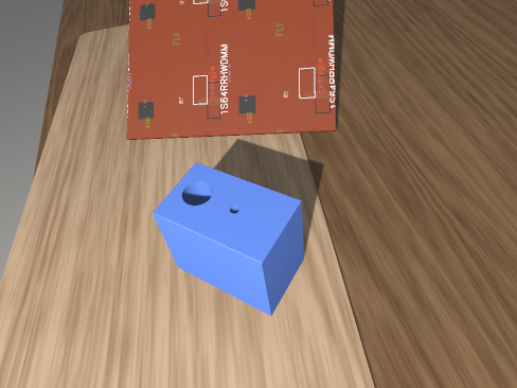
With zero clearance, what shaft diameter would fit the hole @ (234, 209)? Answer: 0.5 cm
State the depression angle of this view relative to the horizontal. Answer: 50 degrees
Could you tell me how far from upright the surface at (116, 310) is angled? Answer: 90 degrees
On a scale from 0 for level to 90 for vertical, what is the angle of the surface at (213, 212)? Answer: 0 degrees
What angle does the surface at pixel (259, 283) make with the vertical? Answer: 0 degrees
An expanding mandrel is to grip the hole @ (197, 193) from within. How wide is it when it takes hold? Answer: 1.8 cm
